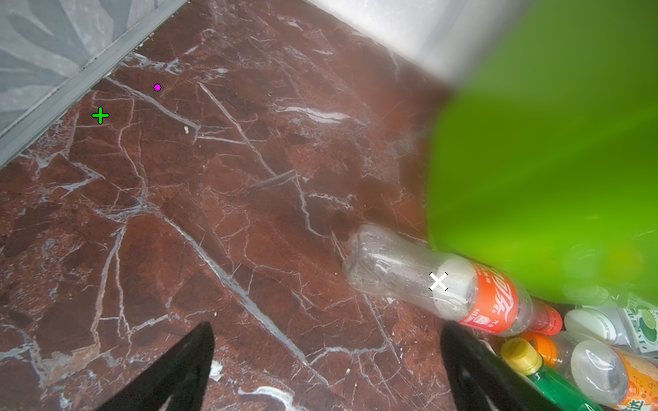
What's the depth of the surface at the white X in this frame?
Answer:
8.4 in.
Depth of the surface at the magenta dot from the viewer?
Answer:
10.2 in.
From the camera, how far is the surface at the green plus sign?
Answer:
9.2 in.
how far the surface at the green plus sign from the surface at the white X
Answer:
14.4 in.
